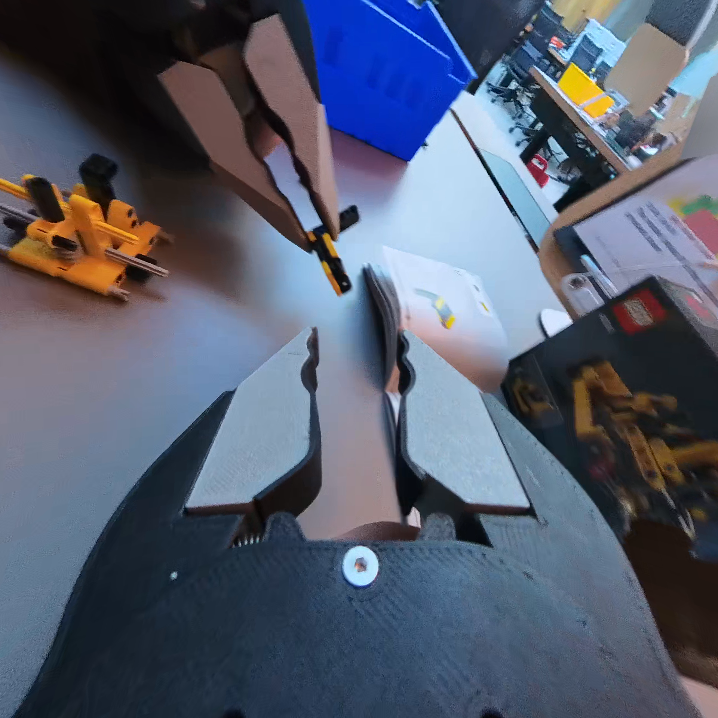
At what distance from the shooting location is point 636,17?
391.1 cm

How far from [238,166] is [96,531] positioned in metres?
0.171

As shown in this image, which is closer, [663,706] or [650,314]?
[663,706]

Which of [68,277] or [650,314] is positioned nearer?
[68,277]

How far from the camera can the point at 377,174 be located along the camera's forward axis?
0.339 meters

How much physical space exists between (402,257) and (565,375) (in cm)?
14.9

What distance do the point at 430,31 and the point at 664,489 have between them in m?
0.542

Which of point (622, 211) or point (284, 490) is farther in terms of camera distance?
point (622, 211)

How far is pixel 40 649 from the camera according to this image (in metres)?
0.096

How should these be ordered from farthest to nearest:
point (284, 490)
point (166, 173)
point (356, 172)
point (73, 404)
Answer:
1. point (356, 172)
2. point (166, 173)
3. point (73, 404)
4. point (284, 490)

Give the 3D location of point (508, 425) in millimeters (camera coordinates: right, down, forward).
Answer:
(41, 18, 83)

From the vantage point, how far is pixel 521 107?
4.456 m

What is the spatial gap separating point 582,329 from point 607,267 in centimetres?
9.2

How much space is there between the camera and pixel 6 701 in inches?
3.50

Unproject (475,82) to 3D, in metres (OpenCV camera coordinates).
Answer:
(0.420, -1.003, 1.091)

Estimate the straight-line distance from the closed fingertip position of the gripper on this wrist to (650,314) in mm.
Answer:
165

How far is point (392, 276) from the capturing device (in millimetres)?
223

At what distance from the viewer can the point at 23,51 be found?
0.199 m

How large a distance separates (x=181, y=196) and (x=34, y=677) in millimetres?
238

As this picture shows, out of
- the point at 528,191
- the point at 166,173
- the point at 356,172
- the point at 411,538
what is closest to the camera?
the point at 411,538

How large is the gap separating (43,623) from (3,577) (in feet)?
0.067

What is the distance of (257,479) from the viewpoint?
67 mm

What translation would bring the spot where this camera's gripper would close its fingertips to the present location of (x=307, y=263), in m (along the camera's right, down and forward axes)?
(-0.039, -0.058, 0.075)

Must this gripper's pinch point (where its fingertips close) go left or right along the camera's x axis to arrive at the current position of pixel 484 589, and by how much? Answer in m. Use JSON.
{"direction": "right", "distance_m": 0.020}

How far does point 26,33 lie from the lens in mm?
192

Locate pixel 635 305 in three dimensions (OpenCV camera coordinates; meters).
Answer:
(0.161, -0.031, 0.175)

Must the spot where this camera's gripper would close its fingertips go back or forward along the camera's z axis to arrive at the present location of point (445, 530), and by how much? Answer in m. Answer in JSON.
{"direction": "back", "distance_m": 0.095}
